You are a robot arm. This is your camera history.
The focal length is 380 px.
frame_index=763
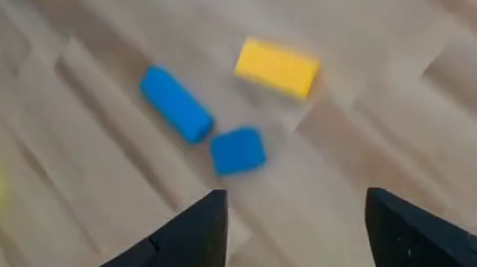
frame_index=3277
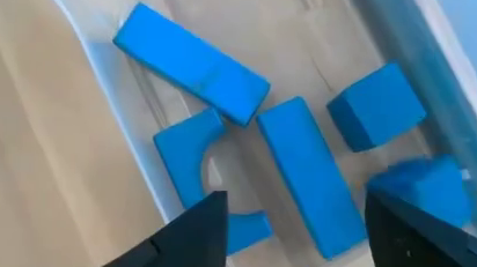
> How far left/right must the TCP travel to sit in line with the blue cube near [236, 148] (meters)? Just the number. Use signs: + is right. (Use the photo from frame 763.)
-0.033
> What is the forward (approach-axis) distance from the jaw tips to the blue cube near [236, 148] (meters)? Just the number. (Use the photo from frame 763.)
0.173
